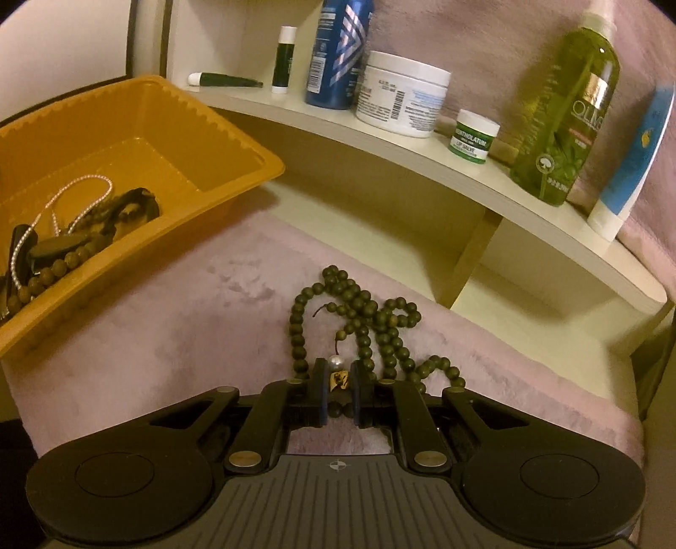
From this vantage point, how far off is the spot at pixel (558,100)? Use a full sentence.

The distance from the camera to the spot at pixel (558,100) is 13.8 cm.

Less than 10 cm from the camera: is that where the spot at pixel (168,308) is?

No

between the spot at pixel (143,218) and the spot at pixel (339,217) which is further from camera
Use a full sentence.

Measured from the camera, the farther of the spot at pixel (143,218) and the spot at pixel (339,217) is the spot at pixel (339,217).

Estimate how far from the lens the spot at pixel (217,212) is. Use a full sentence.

The distance between the lens and the spot at pixel (217,212) is 22.1 cm.

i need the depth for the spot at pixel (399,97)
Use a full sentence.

Along the camera's viewing axis, the spot at pixel (399,97) is 18.6 cm out.

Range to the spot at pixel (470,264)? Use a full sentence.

The spot at pixel (470,264) is at a depth of 20.6 cm.

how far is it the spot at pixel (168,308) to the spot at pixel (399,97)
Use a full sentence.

The distance separating the spot at pixel (168,308) and the spot at pixel (399,97) is roughly 20.6 cm.

